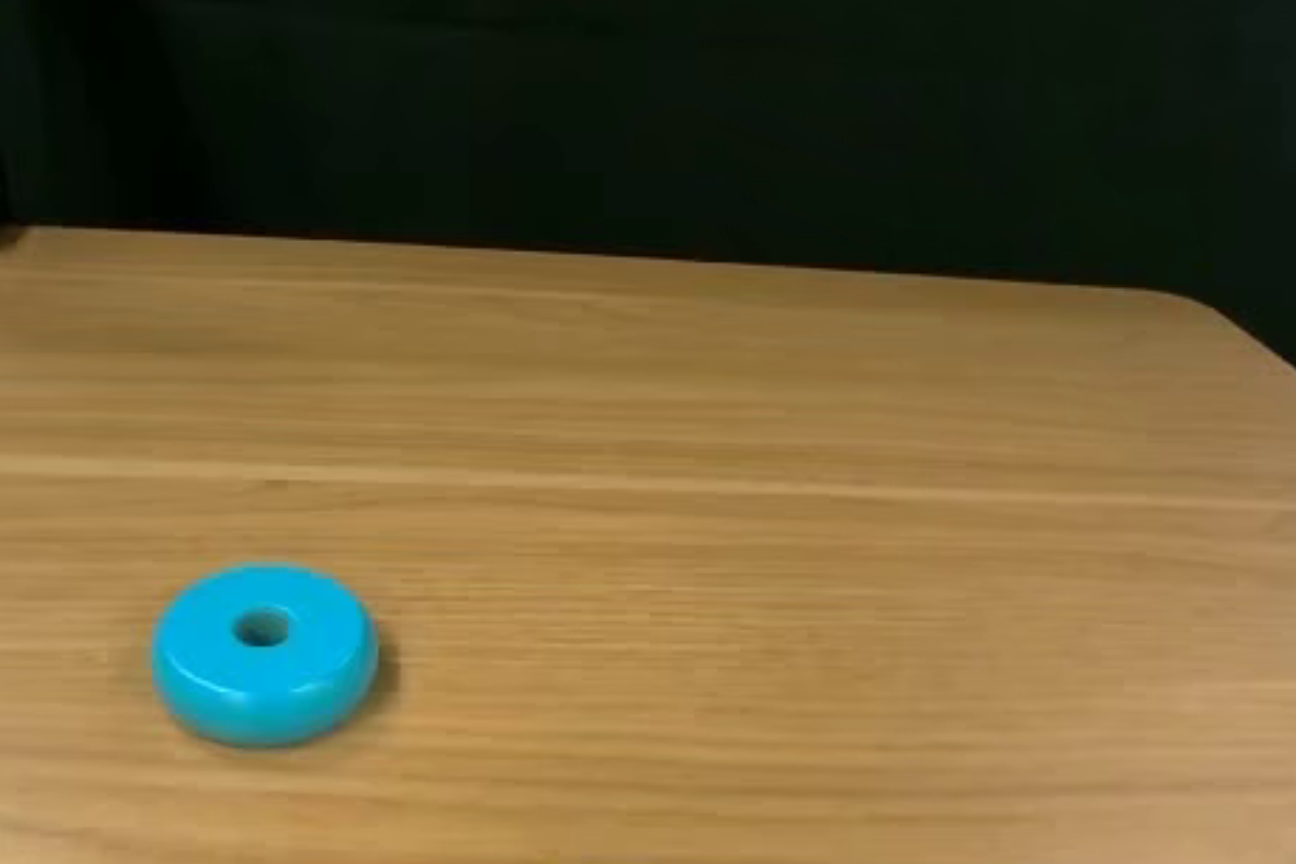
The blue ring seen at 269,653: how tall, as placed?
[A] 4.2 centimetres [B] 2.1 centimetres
[B] 2.1 centimetres
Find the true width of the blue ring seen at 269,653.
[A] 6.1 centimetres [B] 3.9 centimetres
[A] 6.1 centimetres
